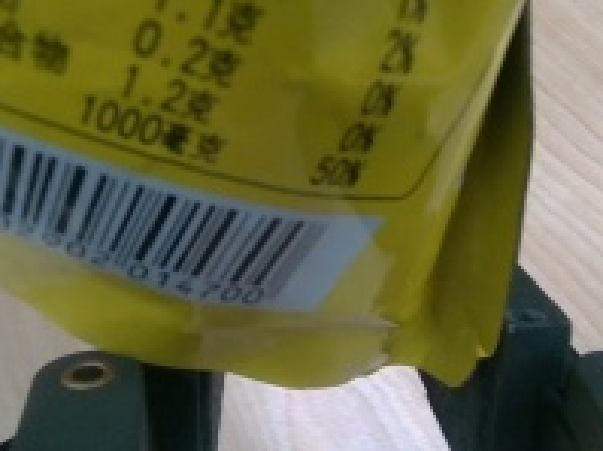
pixel (565, 231) range from camera (mm): 195
closest between pixel (601, 264) and pixel (125, 428): pixel (125, 428)
distant one of pixel (410, 422), pixel (504, 249): pixel (410, 422)
camera range to the pouch near (128, 210) (mm): 53
est. distance the pouch near (128, 210) to pixel (125, 428) (mm): 23
camera range to pixel (28, 225) (mm): 55
depth of pixel (137, 428) (mm): 63
pixel (410, 422)–pixel (565, 231) distance (mm): 78
